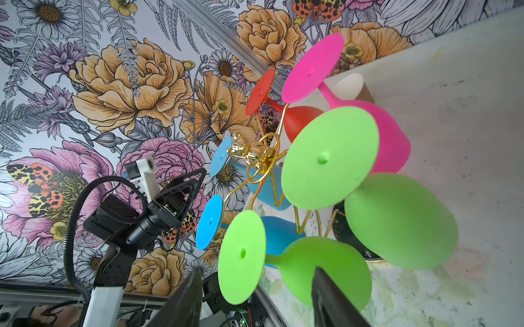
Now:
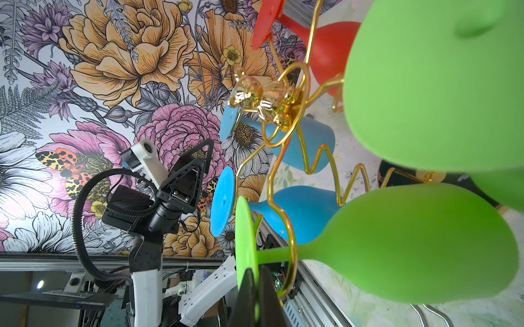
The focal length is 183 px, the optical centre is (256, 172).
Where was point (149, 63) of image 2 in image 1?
[149, 101]
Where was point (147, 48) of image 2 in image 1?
[149, 89]
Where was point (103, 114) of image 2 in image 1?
[93, 137]
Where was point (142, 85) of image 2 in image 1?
[138, 118]
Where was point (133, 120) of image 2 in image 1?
[121, 147]
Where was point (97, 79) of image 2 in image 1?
[96, 106]
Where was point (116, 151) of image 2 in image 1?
[96, 173]
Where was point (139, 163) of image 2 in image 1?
moved
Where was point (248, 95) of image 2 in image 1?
[241, 148]
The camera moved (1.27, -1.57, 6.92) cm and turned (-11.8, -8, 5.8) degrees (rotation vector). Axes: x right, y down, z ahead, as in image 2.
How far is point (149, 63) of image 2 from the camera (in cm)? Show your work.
In image 1: (149, 101)
Lens distortion: small, but non-square pixels can throw off triangulation
Depth ≈ 57.2 cm
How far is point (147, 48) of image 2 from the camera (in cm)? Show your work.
In image 1: (149, 89)
Lens distortion: small, but non-square pixels can throw off triangulation
Depth ≈ 56.0 cm
